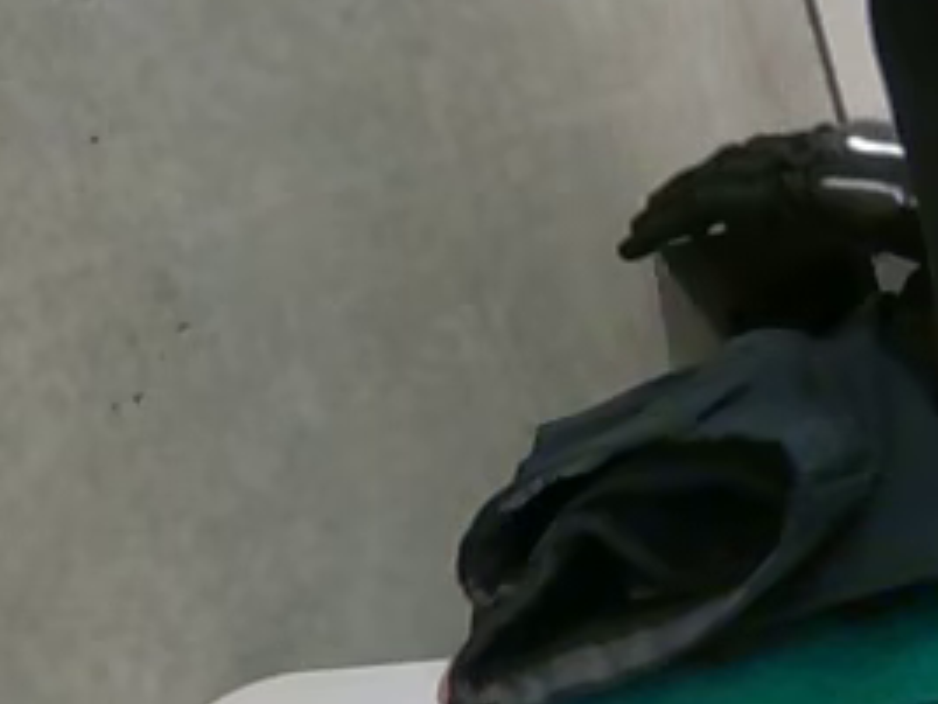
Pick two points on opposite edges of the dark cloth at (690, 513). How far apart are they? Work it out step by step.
Actual span: about 11.2 cm
Endpoints: (653, 382), (729, 648)
Span in the image = sqrt((729 - 653)^2 + (648 - 382)^2) = 277 px
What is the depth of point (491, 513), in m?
0.585
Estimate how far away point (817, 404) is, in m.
0.525
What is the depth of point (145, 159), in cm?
97.7
